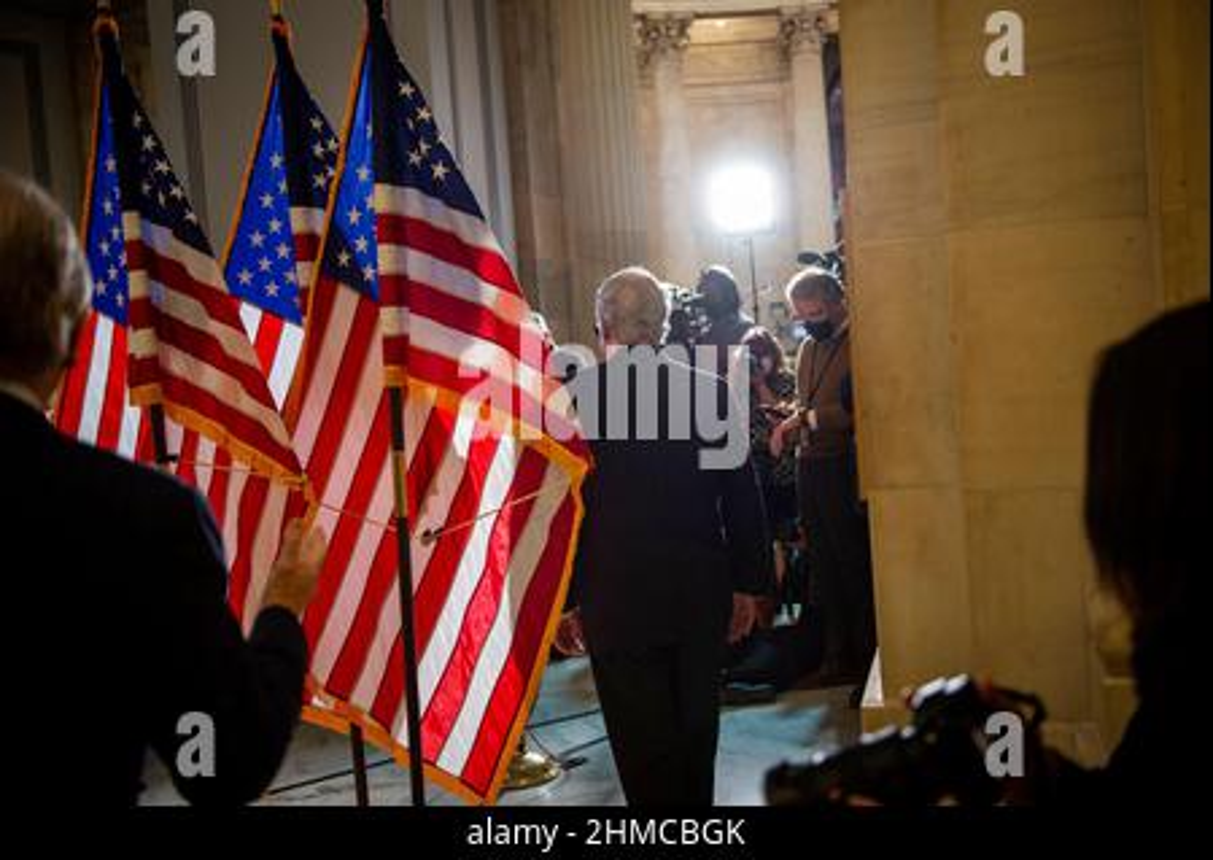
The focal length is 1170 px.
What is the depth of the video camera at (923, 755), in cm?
155.2
